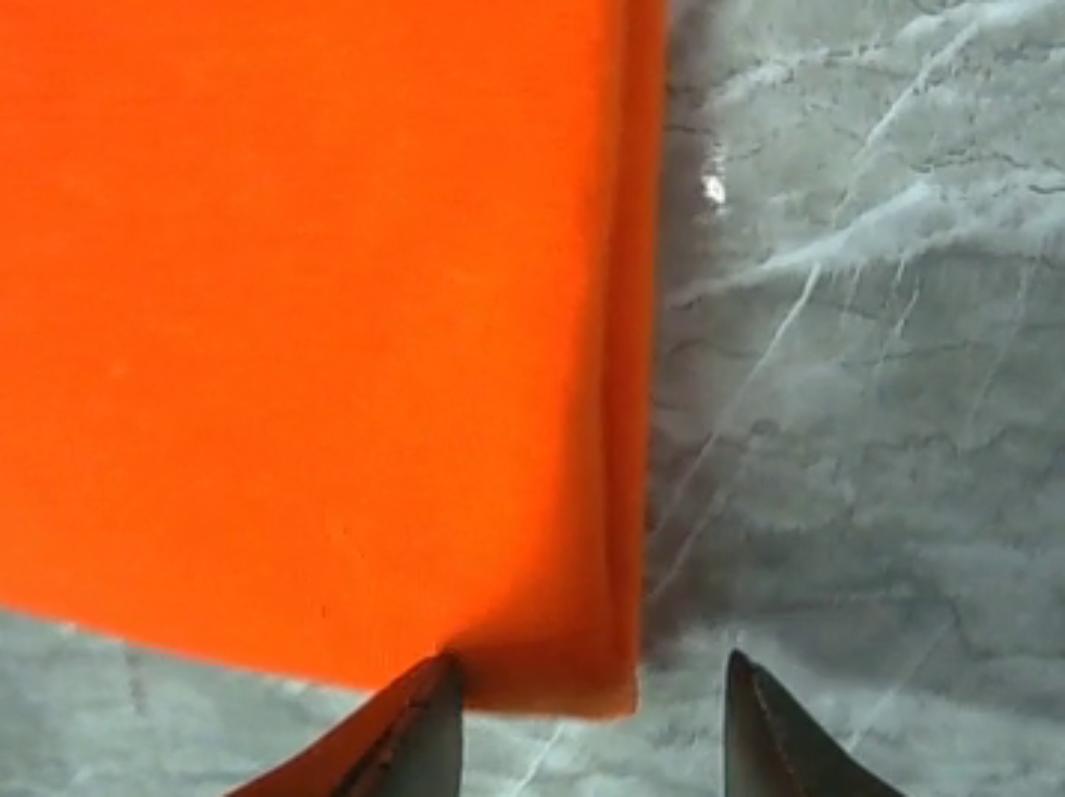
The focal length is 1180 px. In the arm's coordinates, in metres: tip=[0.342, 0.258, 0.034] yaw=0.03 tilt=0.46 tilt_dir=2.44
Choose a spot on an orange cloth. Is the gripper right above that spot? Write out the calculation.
Orange cloth: pixel (150, 210)
Where the gripper would land: (624, 628)
Error right in the image: about -0.060 m
Error up in the image: about 0.052 m
Image right, in the arm's axes = (cos(yaw), sin(yaw)) = (cos(0.03), sin(0.03)) = (1.000, 0.030)
Image up, in the arm's axes = (-sin(yaw), cos(yaw)) = (-0.030, 1.000)
Move = error right * image right + error up * image up = -0.060 * (1.000, 0.030) + 0.052 * (-0.030, 1.000) = (-0.062, 0.050) m
Goal = tip + move = (0.342, 0.258) + (-0.062, 0.050) = (0.280, 0.308) m
Distance to move = sqrt((-0.062)^2 + 0.050^2) = 0.080 m
Lined up (within 0.02 m)? 0.080 >= 0.02, so no
